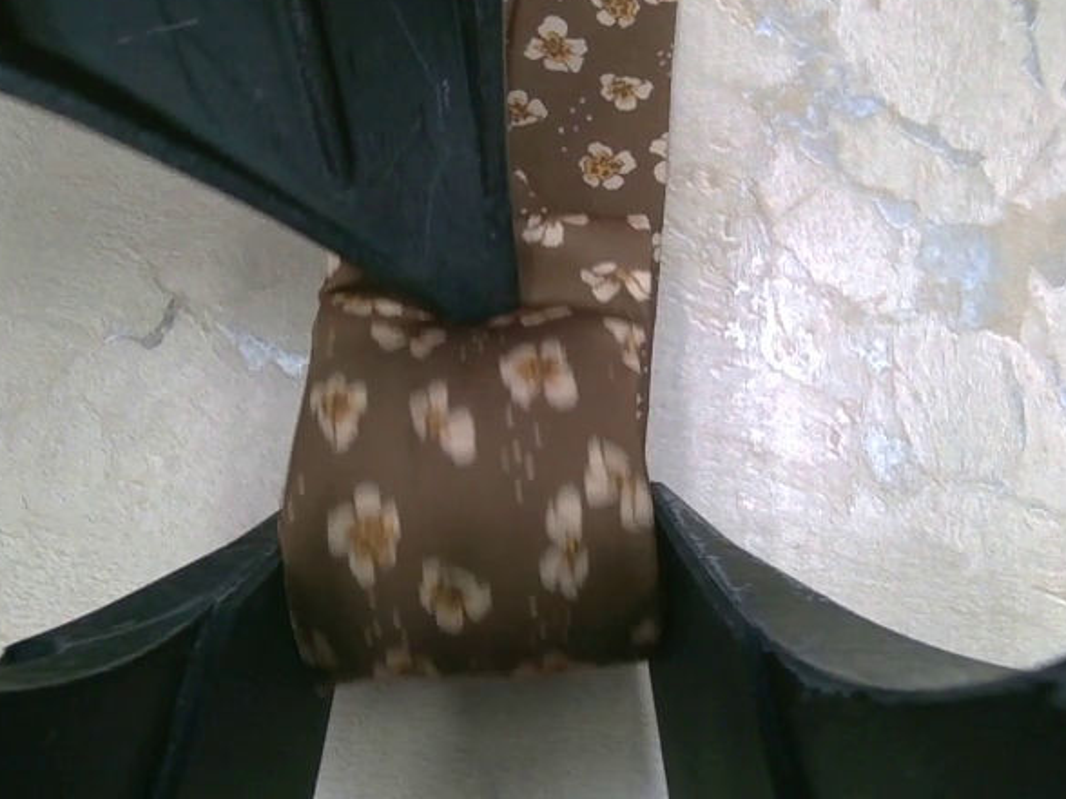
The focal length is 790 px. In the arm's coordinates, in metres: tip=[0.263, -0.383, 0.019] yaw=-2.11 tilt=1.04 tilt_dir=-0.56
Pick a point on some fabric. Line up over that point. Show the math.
Fabric: at (468, 517)
Spot straight below the gripper: (495, 496)
Gap right in the picture: about -0.003 m
Gap up in the picture: about -0.004 m
Picture right, in the arm's axes = (cos(yaw), sin(yaw)) = (cos(-2.11), sin(-2.11)) = (-0.513, -0.858)
Picture up, in the arm's axes = (-sin(yaw), cos(yaw)) = (0.858, -0.513)
Move = gap right * picture right + gap up * picture up = -0.003 * (-0.513, -0.858) + (-0.004) * (0.858, -0.513) = (-0.002, 0.005) m
New position = tip + move = (0.263, -0.383) + (-0.002, 0.005) = (0.261, -0.378) m
Length of the move = sqrt((-0.002)^2 + 0.005^2) = 0.005 m
Lined up already (within 0.02 m)? 0.005 < 0.02, so yes
